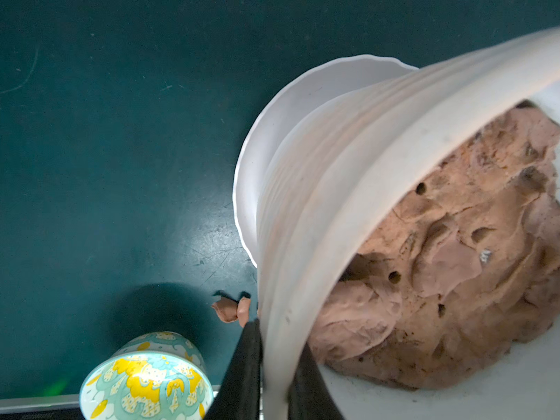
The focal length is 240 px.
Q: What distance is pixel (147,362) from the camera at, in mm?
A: Around 276 millimetres.
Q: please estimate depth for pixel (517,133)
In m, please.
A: Around 0.114 metres.
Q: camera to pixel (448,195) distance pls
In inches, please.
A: Around 4.8 inches.
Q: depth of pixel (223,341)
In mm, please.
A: Around 290 millimetres.
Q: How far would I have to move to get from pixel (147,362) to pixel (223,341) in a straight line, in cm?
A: Around 8.8 centimetres.
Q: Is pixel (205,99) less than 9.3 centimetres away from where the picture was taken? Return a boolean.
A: False
